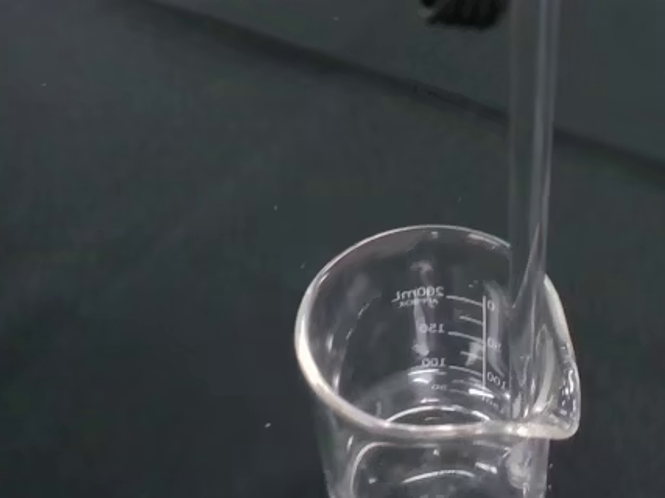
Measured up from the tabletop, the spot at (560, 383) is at 9.1 centimetres.
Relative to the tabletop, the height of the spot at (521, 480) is 4.6 centimetres.
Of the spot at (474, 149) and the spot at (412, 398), the spot at (474, 149) is lower.
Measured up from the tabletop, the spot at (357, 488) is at 5.3 centimetres.
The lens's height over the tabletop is 28.4 centimetres.
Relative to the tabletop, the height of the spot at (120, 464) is 0.0 centimetres.
